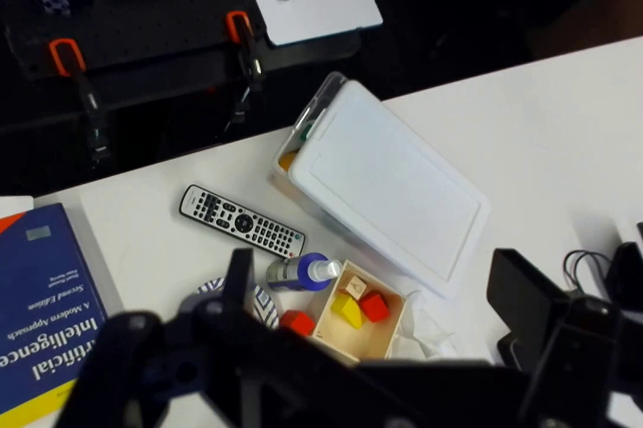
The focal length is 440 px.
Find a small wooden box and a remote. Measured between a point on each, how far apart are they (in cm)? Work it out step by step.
Small wooden box: at (354, 345), depth ≈ 75.2 cm
Remote: at (209, 208), depth ≈ 67.5 cm
Gap across the image ≈ 33.3 cm
Depth gap = 75.2 - 67.5 = 7.7 cm
Straight-line distance = √(gap across the image² + depth gap²) = √(33.3² + 7.7²) = 34.2 cm
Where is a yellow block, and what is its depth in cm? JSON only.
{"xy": [344, 307], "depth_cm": 73.9}
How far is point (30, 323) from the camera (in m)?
0.539
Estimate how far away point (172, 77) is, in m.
0.549
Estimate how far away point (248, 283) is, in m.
0.133
